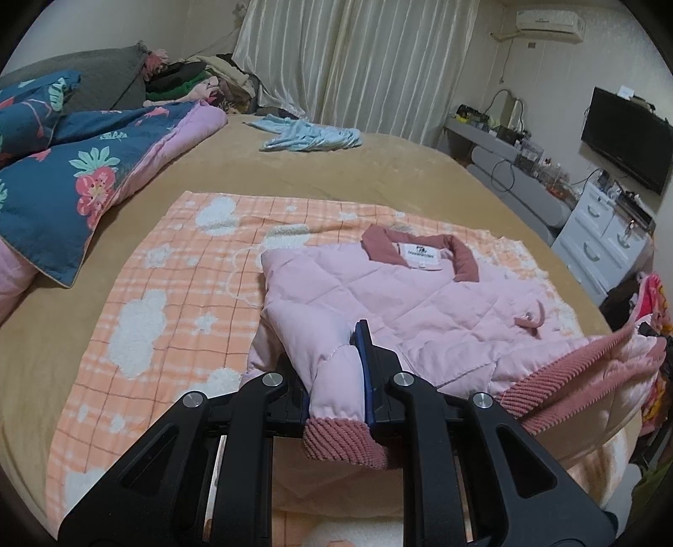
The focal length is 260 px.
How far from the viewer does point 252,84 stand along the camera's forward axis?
1.740m

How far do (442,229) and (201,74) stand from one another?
1.916 metres

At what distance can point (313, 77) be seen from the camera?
195.1 centimetres

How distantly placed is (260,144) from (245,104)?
1342 millimetres

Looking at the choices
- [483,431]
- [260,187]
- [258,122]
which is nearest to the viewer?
[483,431]

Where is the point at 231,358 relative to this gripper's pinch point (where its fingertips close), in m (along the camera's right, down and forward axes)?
(-0.127, 0.074, 0.152)

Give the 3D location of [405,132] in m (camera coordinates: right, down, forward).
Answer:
(0.727, -1.431, 2.397)

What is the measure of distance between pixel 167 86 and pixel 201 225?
1588mm

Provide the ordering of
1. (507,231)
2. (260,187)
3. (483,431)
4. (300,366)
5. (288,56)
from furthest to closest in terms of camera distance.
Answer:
(288,56) → (507,231) → (260,187) → (300,366) → (483,431)

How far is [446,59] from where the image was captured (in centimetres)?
181.3

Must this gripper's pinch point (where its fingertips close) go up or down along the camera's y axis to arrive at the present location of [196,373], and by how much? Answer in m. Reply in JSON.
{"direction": "down", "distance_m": 0.088}

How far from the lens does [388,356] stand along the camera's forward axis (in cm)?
9.4

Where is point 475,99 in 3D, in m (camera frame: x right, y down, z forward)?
(1.570, -1.908, 2.159)

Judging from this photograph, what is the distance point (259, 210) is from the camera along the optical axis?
0.530 metres

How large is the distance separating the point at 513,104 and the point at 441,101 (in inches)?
31.11

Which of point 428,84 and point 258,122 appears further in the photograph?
point 428,84

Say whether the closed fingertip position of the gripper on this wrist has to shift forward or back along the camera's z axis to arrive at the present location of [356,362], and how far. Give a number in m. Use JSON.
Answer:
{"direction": "back", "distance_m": 0.047}

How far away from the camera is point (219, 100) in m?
1.452

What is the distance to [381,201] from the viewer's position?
0.672 metres

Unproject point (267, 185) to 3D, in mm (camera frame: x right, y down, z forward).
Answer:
(-179, -215, 634)

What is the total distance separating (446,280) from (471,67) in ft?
9.782

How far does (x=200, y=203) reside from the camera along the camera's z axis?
0.508 metres

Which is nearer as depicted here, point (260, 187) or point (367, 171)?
point (260, 187)

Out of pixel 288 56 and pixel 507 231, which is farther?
pixel 288 56

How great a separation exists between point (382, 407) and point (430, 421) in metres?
0.016

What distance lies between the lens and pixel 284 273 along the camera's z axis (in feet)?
1.043

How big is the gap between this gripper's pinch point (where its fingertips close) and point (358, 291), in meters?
0.186
